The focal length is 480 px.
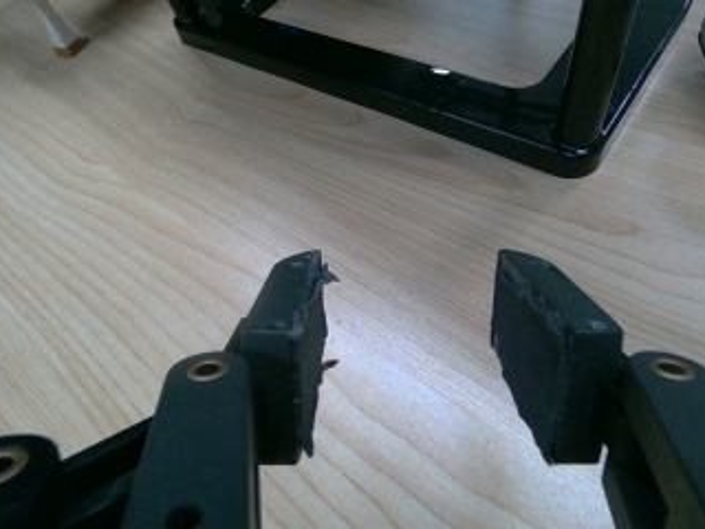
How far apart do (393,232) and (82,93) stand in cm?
23.3

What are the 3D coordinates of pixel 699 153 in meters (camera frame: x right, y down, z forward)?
(0.141, -0.045, 0.188)

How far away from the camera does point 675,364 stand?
0.07 meters

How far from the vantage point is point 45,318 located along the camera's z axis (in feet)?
0.69

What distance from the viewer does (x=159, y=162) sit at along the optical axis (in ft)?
0.83

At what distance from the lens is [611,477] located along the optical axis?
2.68 inches

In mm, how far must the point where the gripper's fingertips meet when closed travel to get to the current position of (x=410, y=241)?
84

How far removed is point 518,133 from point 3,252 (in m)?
0.25

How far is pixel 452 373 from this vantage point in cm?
16.1

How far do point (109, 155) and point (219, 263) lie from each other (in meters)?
0.11

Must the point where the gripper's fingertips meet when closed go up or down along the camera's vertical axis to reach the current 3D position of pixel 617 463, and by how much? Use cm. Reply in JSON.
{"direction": "down", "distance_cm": 2.3}

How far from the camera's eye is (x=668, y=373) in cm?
6.5

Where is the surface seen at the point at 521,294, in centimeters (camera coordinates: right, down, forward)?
(3.1, 0.5, 8.7)

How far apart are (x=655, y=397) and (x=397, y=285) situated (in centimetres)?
12.6

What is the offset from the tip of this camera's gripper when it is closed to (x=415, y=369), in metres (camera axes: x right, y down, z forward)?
(0.009, 0.030, 0.053)

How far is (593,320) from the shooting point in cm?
7.1

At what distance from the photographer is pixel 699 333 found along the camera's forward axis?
151 millimetres

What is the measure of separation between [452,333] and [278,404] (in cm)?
10.6

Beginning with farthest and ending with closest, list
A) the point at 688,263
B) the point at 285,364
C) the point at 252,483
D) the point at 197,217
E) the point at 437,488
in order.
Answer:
the point at 197,217, the point at 688,263, the point at 437,488, the point at 285,364, the point at 252,483

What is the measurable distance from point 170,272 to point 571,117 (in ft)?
0.57

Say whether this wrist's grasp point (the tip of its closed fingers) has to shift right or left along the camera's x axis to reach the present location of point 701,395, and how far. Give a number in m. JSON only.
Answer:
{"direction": "right", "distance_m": 0.032}

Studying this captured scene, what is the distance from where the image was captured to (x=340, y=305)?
185 mm

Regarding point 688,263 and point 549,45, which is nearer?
point 688,263

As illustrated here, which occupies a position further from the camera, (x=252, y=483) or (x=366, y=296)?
(x=366, y=296)

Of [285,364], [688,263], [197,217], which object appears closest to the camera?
[285,364]

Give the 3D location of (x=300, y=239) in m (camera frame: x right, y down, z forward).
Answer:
(-0.022, -0.011, 0.206)

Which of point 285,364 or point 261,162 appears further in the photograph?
point 261,162
